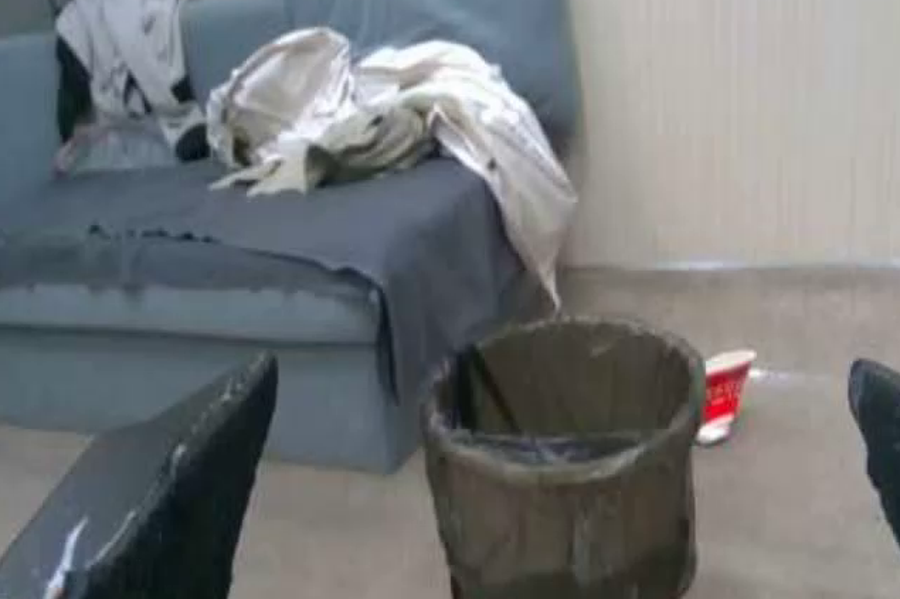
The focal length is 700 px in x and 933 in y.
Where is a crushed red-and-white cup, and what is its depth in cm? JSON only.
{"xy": [727, 370], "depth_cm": 99.9}
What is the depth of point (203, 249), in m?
1.034
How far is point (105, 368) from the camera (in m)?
1.229
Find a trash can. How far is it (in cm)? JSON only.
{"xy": [529, 497], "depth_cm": 52.1}
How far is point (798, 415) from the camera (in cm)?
103.2
